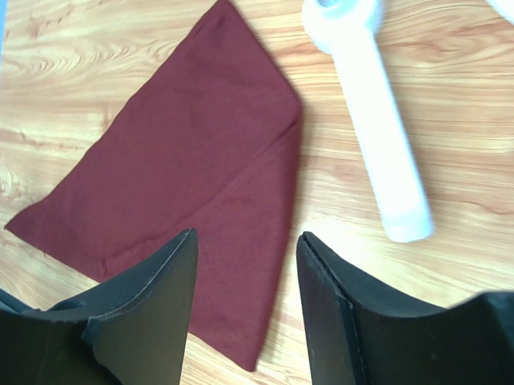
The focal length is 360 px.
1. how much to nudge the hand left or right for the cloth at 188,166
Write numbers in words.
six centimetres left
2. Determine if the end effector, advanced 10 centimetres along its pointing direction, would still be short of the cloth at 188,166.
yes
